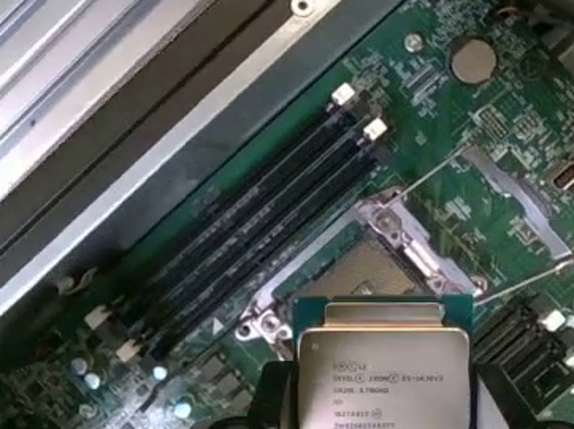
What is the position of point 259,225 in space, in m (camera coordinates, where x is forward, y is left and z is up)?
(0.288, 0.012, -0.005)

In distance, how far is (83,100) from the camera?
321 millimetres

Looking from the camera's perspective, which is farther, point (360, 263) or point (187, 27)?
point (360, 263)

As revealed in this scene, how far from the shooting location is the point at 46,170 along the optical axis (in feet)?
0.463

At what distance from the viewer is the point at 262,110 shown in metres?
0.265

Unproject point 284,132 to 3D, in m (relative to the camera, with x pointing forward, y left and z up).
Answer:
(0.286, 0.001, 0.038)

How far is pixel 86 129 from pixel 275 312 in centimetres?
16.7

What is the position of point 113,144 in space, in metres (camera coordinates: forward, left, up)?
(0.139, 0.038, 0.015)

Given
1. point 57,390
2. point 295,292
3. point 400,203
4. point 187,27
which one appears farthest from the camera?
point 57,390

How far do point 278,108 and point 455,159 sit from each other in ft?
0.276

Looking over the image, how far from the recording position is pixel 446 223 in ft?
0.931

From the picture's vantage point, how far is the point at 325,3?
13.3 cm

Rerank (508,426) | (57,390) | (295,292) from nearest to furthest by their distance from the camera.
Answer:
(508,426) → (295,292) → (57,390)

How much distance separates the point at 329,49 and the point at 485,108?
7.8 cm

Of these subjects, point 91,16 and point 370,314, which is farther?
point 91,16

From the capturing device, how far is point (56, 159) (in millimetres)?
141

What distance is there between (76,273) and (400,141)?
153mm

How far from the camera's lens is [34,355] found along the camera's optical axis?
31.0 centimetres

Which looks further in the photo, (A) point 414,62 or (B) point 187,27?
(A) point 414,62

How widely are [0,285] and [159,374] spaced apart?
162mm

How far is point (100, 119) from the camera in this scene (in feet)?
0.455

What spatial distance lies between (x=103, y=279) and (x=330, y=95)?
0.449 ft

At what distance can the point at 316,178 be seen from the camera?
28.5 centimetres
